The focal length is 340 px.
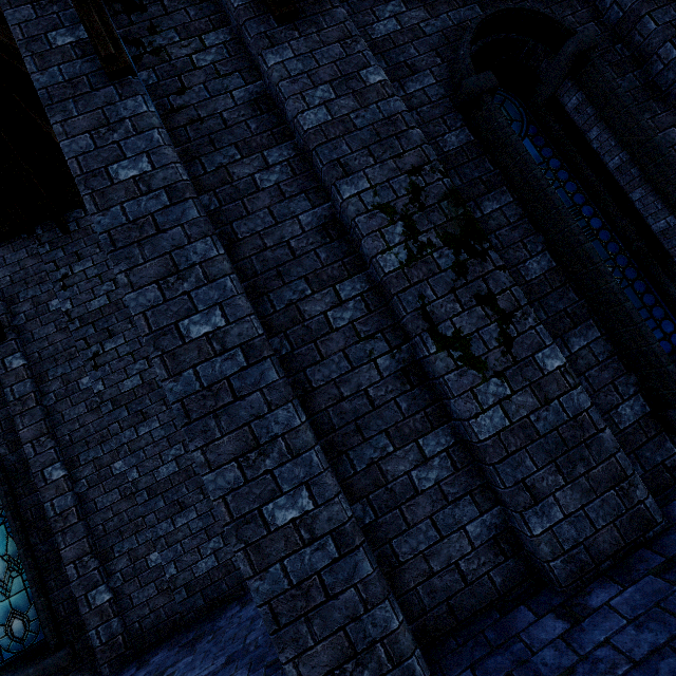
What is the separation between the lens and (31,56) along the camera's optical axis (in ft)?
9.73

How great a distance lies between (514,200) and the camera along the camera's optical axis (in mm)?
3297

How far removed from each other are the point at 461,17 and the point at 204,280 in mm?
4030

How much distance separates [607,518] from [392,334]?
2084 mm

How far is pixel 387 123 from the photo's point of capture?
305cm

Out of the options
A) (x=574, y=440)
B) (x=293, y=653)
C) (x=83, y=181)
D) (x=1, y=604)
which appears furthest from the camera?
(x=1, y=604)

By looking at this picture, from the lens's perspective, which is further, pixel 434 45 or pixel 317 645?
pixel 434 45

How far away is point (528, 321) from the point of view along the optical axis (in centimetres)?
275

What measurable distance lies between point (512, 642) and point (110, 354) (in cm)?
633

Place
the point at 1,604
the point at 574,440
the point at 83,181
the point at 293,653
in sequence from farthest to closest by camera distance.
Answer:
the point at 1,604 > the point at 83,181 > the point at 574,440 > the point at 293,653

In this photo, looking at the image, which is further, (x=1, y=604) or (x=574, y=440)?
(x=1, y=604)

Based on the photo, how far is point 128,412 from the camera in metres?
5.54

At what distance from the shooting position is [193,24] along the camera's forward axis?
3.49m

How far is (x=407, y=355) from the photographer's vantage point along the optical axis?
2.94 m

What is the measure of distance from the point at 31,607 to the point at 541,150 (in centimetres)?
976

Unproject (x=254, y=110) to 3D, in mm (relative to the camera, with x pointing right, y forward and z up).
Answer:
(-827, 3328, 2241)

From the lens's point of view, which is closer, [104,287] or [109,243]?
[109,243]

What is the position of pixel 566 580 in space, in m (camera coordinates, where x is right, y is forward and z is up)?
(1.61, 2.39, -1.71)

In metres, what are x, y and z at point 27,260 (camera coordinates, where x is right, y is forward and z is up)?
(-5.45, 5.94, 1.36)

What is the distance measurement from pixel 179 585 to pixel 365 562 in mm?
4377

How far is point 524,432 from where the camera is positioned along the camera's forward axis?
2574 mm

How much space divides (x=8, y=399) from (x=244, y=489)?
5520 mm

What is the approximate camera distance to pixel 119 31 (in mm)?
3418
